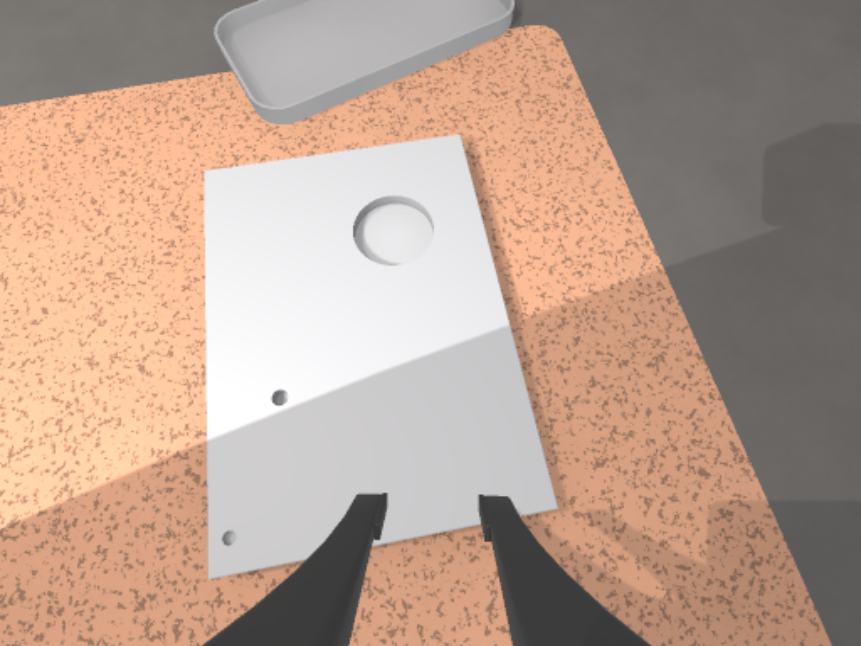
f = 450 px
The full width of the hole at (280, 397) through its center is 8 mm.
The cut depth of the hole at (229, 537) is 4 mm.
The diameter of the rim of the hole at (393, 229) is 43 mm.
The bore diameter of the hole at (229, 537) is 6 mm.
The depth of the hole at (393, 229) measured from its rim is 8 mm.
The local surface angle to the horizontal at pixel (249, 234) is 0 degrees.
